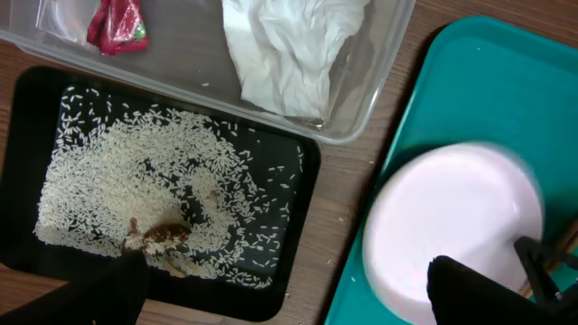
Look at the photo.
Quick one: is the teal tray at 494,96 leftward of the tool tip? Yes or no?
No
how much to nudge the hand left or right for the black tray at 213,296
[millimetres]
82 mm to the left
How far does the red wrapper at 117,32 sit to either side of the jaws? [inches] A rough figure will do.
6 in to the left
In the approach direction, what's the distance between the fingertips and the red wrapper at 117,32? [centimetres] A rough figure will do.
21 cm
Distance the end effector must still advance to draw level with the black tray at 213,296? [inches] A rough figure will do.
6 in
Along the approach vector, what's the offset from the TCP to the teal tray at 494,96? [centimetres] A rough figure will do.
23 cm
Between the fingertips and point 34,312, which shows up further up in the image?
The fingertips
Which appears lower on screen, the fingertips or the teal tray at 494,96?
The fingertips
